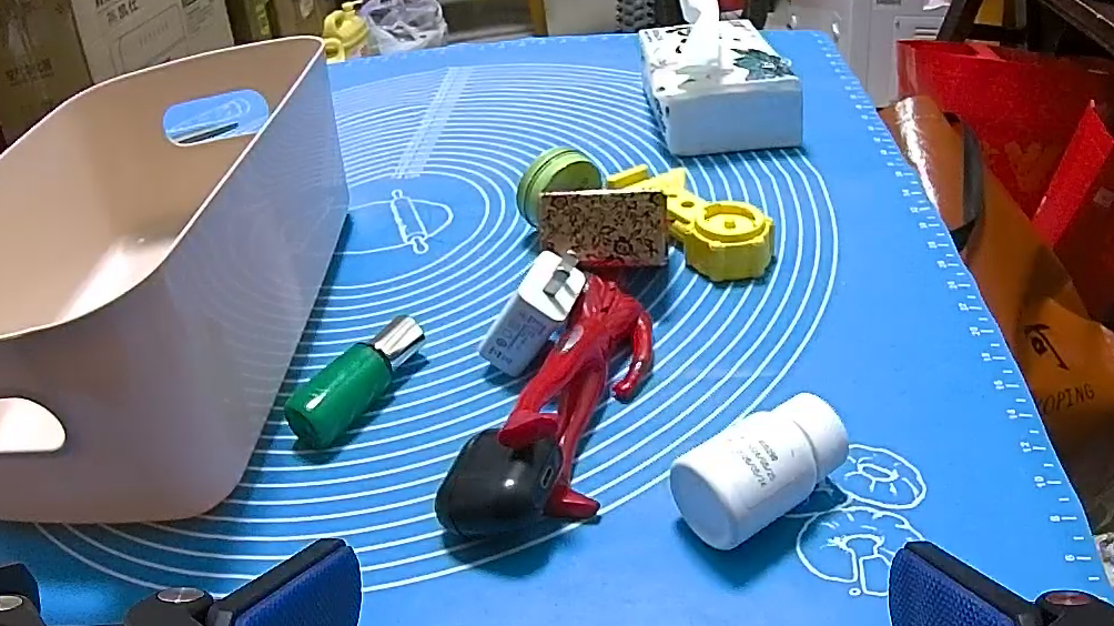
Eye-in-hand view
Could you estimate how far the white charger is from the camera? -> 14.0 in
What's the z-distance of the tissue box seen at (720, 93) from the camera? -> 20.1 in
Planning a pinch grasp: is the white pill bottle seen at (759, 470) narrower than the 0.6 in finger gap? (Y/N) -> N
Jaw opening for the patterned box seen at (603, 225)? -> 1.5 in
Measure the white pill bottle seen at (759, 470) for me, longest side. -> 2.7 in
Is the green bottle seen at (347, 385) nearer the camera than the white pill bottle seen at (759, 470), or is it the reverse? -> The white pill bottle
How much length does the patterned box seen at (603, 225) have? -> 2.4 in
Identify the one closer to the camera: the black rounded case or the blue mat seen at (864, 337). -> The black rounded case
